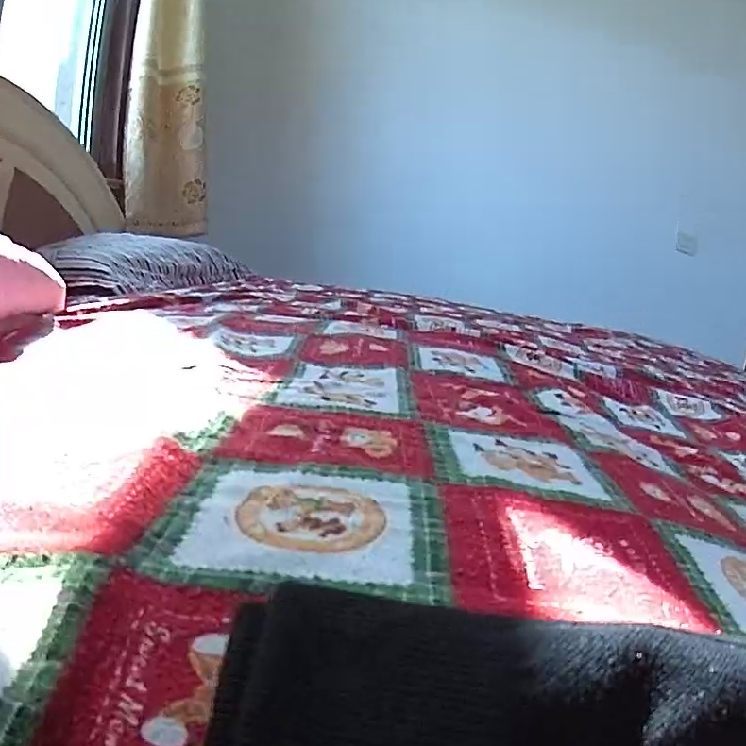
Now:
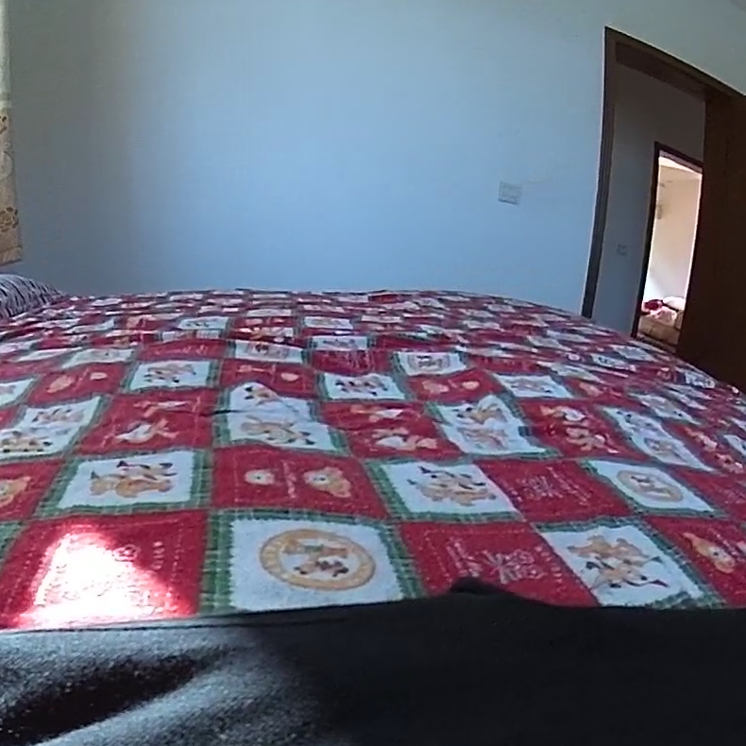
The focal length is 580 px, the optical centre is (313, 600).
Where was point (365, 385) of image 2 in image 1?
[646, 417]
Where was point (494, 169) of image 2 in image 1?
[674, 217]
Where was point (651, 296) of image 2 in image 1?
out of view
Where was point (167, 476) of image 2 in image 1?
[564, 468]
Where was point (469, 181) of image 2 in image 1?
[650, 226]
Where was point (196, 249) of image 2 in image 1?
[378, 254]
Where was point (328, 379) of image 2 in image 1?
[608, 402]
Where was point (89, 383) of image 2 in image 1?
[370, 353]
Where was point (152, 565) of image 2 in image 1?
[637, 567]
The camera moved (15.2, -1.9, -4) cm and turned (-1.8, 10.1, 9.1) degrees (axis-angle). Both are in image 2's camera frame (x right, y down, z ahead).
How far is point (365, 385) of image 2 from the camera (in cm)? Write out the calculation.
Match in image 1: (646, 417)
Lens distortion: too large to triangulate
Depth by eye ~ 55.0 cm
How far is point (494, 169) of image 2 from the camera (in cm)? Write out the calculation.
Match in image 1: (674, 217)
Lens distortion: too large to triangulate
Depth by eye ~ 184.1 cm
